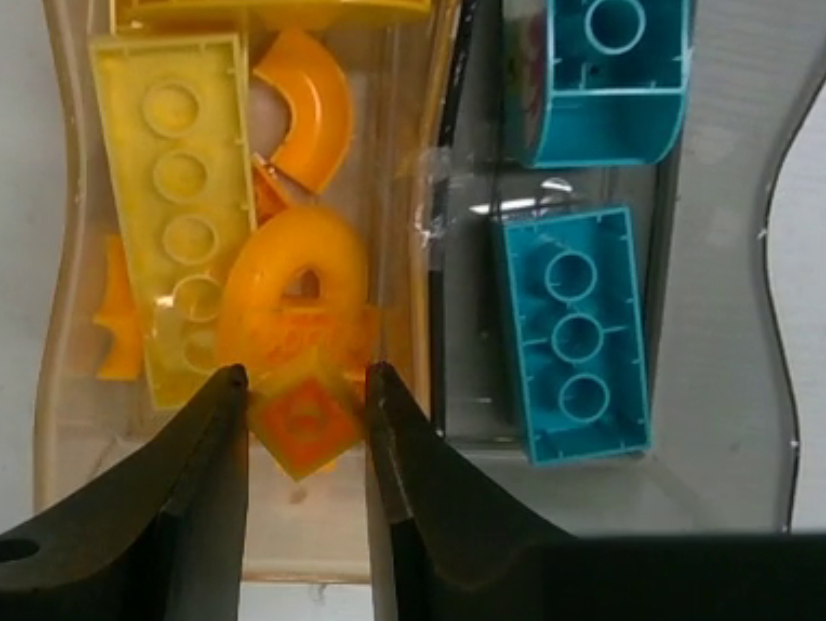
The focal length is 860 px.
What's the remaining forward stroke to the amber bin seen at <57, 74> (inches)? Reply in plain English. -> About 3 in, forward only.
Can you tell how far the orange brick seen at <308, 427> is from the camera (inches)? Reply in plain English. -> 6 in.
Would a move to the left bring the gripper in line with the amber bin seen at <57, 74>? -> yes
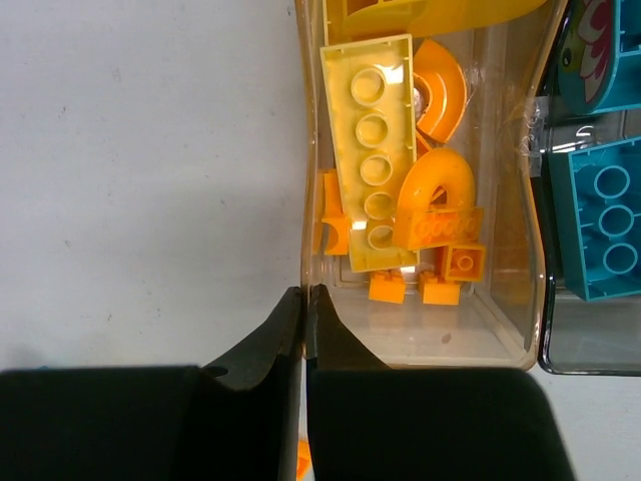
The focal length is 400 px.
Can you tell how far the long yellow brick seen at <373, 150> is from the camera (inches)? Reply in plain English. -> 6 in.
Would a move to the left bring the gripper in line with the amber container seen at <431, 346>? -> no
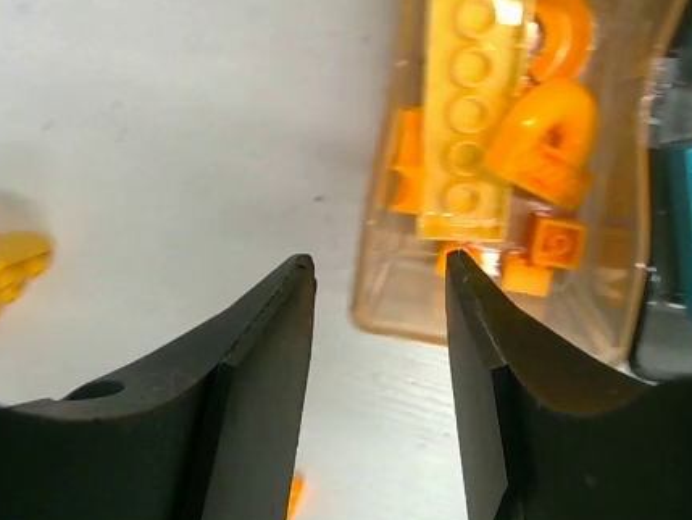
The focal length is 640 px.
Can you tell how far the grey bin seen at <657, 333> is from the camera (inches)? Reply in plain English. -> 10 in.
Would a move to the left bring the gripper in line with the grey bin seen at <657, 333>? -> no
